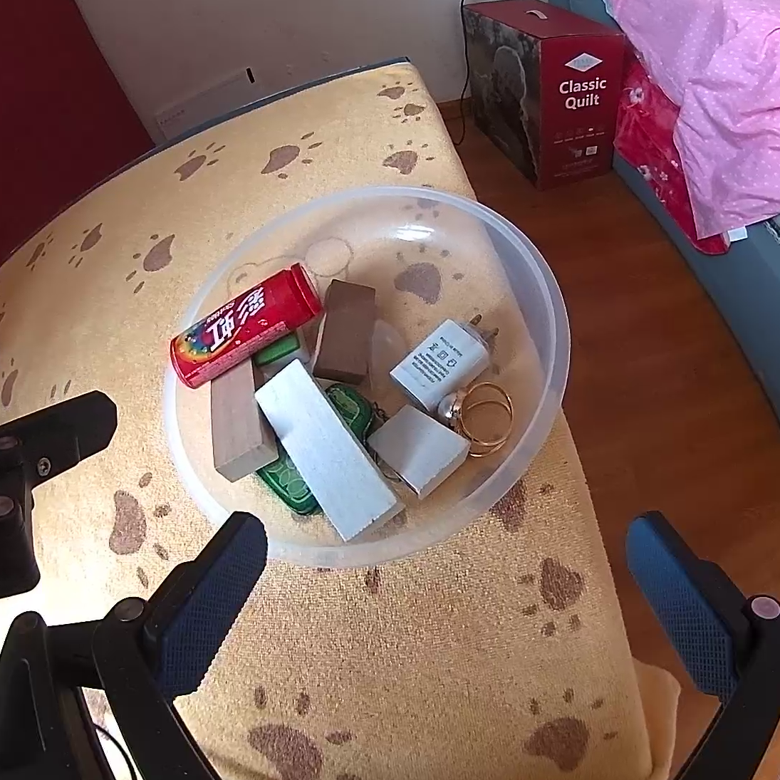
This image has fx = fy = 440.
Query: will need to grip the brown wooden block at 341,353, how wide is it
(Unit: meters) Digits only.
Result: 0.028
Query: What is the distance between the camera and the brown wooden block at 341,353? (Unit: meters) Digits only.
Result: 0.224
